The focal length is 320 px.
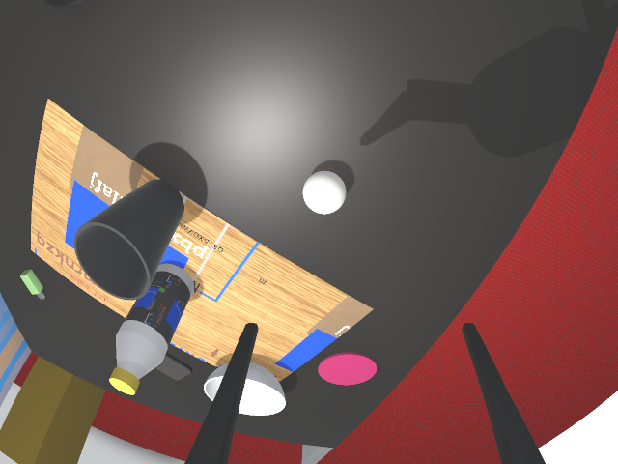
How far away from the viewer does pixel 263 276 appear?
377 millimetres

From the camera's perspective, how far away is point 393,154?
28.6cm

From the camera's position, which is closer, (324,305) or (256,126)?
(256,126)

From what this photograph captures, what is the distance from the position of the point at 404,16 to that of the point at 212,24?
165 millimetres

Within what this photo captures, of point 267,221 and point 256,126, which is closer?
point 256,126

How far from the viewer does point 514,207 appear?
30.3cm

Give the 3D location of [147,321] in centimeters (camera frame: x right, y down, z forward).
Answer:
(-17.4, 9.3, 30.0)

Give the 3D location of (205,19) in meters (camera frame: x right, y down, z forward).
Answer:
(-0.097, -0.185, 0.229)

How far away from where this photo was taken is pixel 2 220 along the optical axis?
37.2 cm

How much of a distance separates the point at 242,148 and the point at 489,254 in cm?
30.4

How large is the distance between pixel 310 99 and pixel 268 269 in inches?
7.78

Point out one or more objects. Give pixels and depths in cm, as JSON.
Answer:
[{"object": "ball", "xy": [323, 192], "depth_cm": 27.2}, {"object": "bowl", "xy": [253, 391], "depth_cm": 50.8}, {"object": "bottle", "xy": [151, 327], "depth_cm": 29.9}, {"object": "cup", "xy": [141, 228], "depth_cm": 24.3}, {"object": "plug", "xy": [32, 282], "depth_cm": 41.7}, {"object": "coaster", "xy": [347, 368], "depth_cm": 46.9}]

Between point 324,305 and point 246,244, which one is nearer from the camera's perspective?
point 246,244

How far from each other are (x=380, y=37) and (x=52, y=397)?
2184mm

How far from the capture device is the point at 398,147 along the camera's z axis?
28.2cm

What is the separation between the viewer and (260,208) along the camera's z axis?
328mm

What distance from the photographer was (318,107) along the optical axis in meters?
0.268

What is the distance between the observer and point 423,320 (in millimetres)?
406
